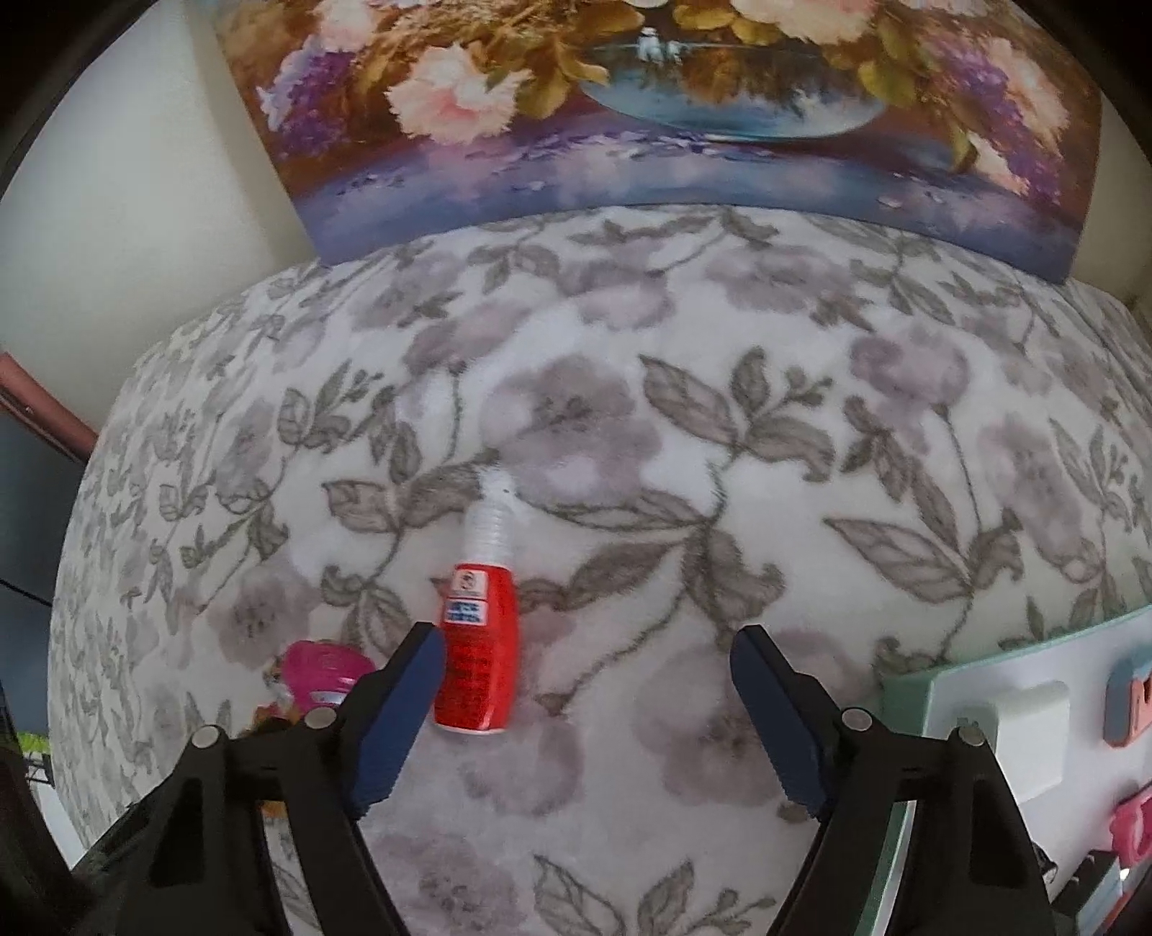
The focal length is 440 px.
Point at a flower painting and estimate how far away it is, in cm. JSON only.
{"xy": [374, 170], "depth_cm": 20.3}
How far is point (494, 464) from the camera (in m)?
0.165
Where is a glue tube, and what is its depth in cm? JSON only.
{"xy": [477, 615], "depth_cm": 12.8}
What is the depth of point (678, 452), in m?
0.154
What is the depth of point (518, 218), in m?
0.235
